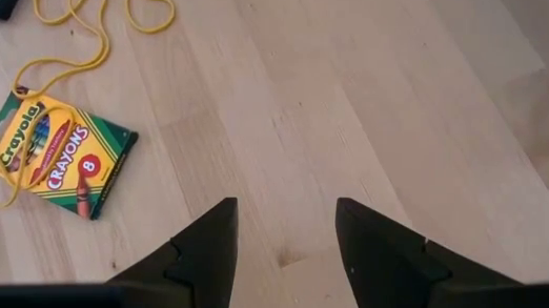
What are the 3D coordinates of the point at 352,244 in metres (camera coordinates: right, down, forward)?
(0.021, 0.025, 0.094)

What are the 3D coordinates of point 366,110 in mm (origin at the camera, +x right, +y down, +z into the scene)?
(68, -32, 256)

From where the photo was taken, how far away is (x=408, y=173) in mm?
244

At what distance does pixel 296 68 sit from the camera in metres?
0.266

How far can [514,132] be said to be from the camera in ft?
0.809

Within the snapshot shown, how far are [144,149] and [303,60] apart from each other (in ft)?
0.462

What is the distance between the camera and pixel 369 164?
9.72 inches

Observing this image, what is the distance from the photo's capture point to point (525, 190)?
0.780 ft

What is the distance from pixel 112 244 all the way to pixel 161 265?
0.690 ft

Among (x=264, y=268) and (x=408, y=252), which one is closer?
(x=408, y=252)

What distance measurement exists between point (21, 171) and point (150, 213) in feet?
0.343

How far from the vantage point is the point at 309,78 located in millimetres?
264

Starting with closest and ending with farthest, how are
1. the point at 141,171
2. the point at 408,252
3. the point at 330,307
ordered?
the point at 408,252
the point at 330,307
the point at 141,171

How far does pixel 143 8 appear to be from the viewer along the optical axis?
0.936 ft

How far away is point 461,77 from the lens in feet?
0.845

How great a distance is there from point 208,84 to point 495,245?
23.2 centimetres

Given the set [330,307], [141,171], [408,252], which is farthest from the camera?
[141,171]

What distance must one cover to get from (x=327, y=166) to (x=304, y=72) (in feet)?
0.249

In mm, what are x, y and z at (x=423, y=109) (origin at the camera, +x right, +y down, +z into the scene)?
(108, -32, 254)

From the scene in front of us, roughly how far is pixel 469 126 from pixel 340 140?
0.302 feet

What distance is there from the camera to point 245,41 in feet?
0.897

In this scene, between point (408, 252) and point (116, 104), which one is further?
point (116, 104)

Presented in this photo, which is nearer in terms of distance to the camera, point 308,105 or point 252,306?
point 252,306
